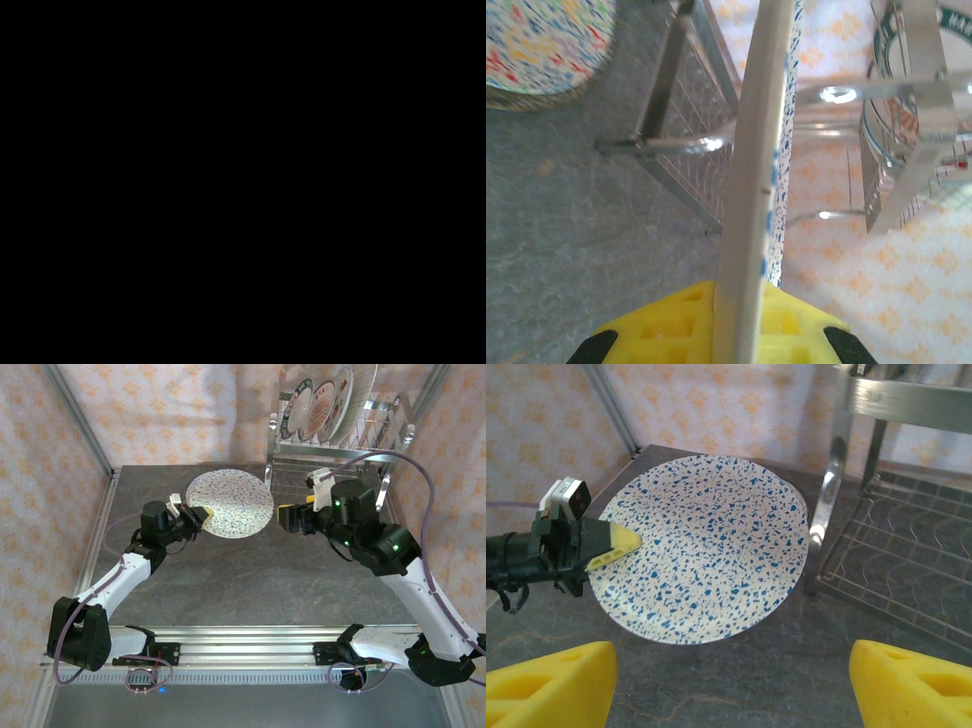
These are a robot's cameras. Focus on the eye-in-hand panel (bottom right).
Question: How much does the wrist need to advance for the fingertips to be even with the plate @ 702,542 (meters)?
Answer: 0.241 m from the fingertips.

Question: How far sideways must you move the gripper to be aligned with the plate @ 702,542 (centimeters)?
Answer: Roughly 3.4 cm to the left.

